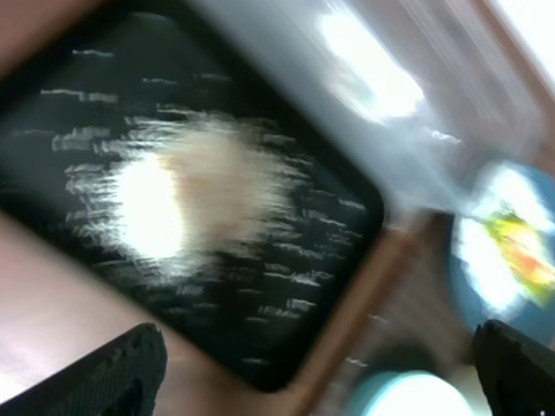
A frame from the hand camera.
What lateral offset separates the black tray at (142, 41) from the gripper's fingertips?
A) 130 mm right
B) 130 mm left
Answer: B) 130 mm left
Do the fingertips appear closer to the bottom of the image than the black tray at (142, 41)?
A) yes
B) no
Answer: A) yes
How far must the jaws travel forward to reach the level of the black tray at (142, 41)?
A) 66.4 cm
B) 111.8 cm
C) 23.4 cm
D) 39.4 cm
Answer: C) 23.4 cm
